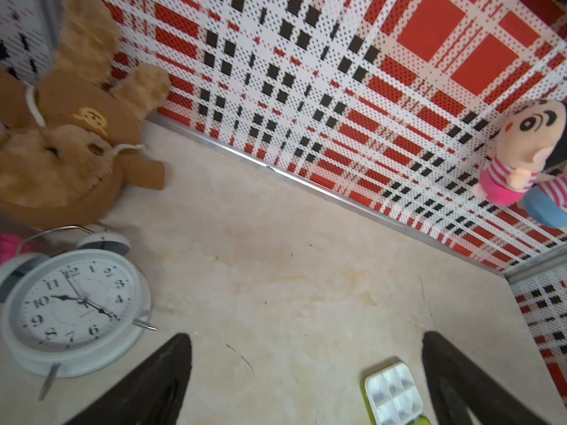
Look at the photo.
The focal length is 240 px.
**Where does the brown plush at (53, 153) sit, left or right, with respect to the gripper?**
left

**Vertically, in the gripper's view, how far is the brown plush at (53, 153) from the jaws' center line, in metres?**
up by 0.023 m

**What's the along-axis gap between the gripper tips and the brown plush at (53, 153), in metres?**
0.190 m

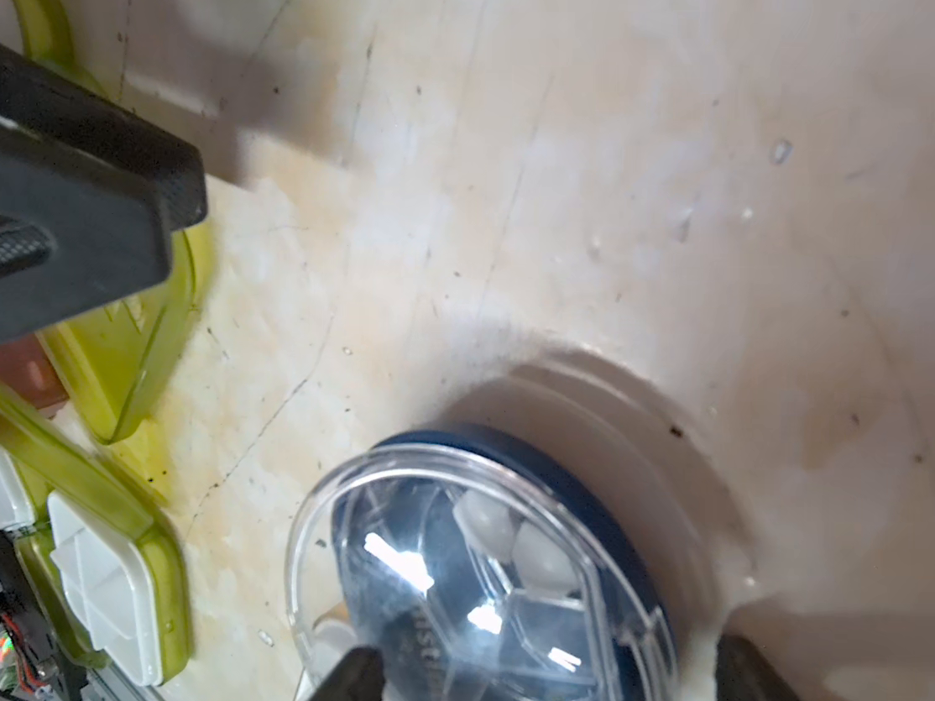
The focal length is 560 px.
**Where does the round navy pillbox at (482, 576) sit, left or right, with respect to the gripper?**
left

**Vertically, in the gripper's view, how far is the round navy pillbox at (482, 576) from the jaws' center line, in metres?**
up by 0.007 m

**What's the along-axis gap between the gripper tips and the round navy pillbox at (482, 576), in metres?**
0.018 m

